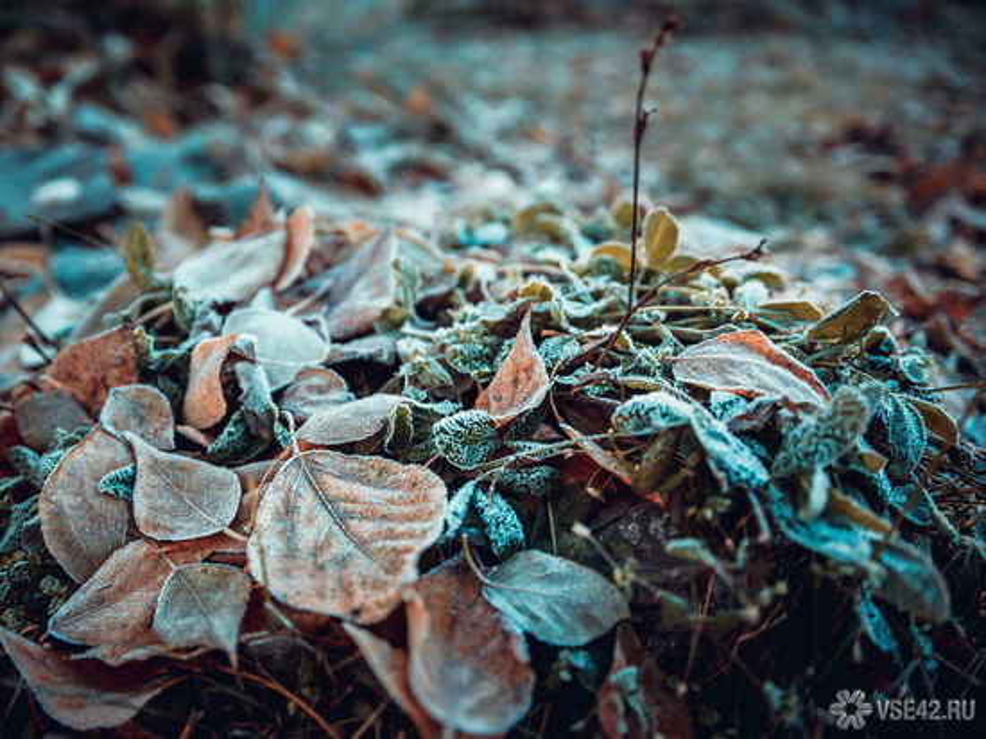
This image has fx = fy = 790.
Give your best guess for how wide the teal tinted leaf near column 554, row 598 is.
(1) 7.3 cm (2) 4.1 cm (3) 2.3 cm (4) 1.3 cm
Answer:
3
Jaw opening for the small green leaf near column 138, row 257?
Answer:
1.2 cm
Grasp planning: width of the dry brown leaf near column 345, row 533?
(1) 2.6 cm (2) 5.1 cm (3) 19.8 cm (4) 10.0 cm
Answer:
2
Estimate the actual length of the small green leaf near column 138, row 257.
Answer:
2.8 cm
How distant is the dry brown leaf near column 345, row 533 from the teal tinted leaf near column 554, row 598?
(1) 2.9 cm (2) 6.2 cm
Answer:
2
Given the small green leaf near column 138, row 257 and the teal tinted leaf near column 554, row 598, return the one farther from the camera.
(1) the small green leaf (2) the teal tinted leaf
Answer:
1
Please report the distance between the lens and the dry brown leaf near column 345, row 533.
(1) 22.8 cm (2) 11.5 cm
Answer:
1
